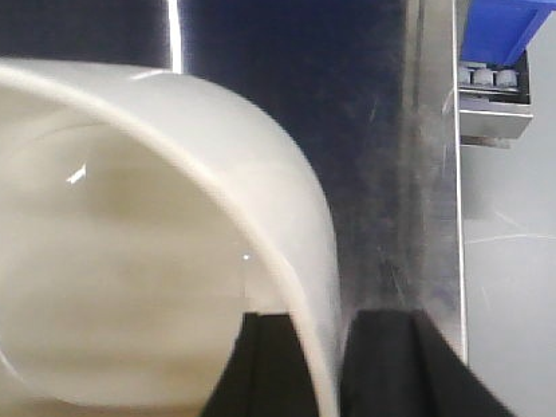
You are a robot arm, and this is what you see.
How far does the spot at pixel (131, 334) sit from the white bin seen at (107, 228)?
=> Around 1.1 inches.
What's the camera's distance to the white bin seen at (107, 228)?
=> Around 7.2 inches.
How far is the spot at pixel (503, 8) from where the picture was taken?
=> It's about 33.0 inches away.
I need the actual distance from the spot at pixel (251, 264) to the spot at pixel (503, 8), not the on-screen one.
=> Somewhere around 30.6 inches.
